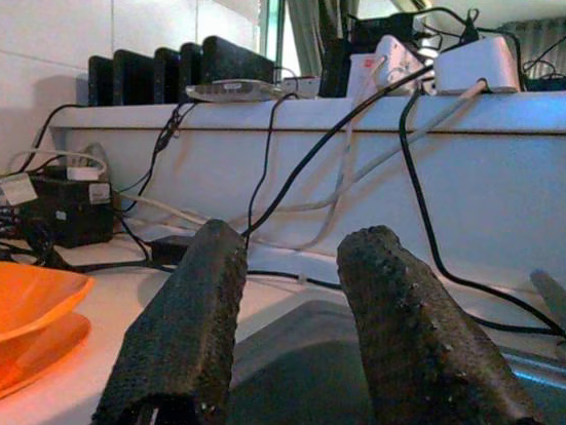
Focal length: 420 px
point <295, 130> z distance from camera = 0.518 m.
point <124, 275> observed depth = 0.526 m.
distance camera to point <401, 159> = 0.447 m.
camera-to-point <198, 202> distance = 0.618 m.
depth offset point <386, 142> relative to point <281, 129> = -0.073 m.
